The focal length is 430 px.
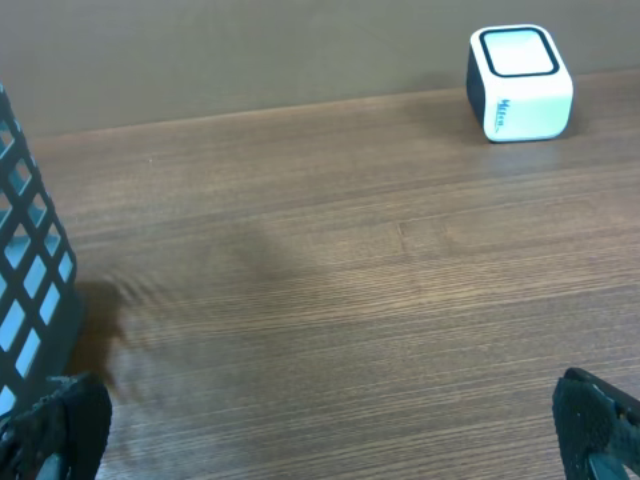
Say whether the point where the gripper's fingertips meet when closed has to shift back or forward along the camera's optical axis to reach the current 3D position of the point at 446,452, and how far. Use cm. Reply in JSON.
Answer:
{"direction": "forward", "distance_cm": 12.7}

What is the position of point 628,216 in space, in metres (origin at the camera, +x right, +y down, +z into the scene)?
(0.258, -0.020, 0.350)

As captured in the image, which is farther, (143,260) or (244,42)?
(244,42)

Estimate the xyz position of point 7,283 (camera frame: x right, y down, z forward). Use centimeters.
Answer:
(-15.8, 2.2, 22.2)

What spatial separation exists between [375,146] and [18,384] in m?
0.38

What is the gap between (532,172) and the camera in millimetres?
412

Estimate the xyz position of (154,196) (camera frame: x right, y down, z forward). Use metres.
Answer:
(-0.167, -0.044, 0.442)

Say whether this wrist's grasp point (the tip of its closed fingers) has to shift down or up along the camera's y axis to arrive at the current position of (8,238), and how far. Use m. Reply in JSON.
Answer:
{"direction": "up", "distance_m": 0.035}

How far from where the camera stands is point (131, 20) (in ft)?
1.68

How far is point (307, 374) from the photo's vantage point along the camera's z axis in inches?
10.51

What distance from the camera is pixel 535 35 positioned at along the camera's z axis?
0.47 meters

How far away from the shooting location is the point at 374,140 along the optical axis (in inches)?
19.25

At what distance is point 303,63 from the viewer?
0.56m

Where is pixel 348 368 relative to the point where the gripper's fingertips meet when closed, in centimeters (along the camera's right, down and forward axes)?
(1.6, 4.6, 17.2)

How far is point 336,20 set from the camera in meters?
0.53

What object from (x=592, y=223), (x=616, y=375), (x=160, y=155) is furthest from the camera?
(x=160, y=155)

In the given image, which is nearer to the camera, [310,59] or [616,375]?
[616,375]

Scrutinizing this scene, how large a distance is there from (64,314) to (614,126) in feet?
1.82

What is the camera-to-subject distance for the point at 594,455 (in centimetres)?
7.8

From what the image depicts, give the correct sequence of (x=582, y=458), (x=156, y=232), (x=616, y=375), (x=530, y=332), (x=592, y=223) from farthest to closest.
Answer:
(x=156, y=232), (x=592, y=223), (x=530, y=332), (x=616, y=375), (x=582, y=458)

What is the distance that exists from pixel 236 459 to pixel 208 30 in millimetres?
481

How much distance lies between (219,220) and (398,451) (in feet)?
0.84

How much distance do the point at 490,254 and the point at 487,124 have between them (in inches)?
7.33

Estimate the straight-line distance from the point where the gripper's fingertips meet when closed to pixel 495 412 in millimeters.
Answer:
181

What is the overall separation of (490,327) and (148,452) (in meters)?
0.22

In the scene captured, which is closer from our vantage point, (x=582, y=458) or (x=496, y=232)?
(x=582, y=458)

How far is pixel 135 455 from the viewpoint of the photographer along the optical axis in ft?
0.78
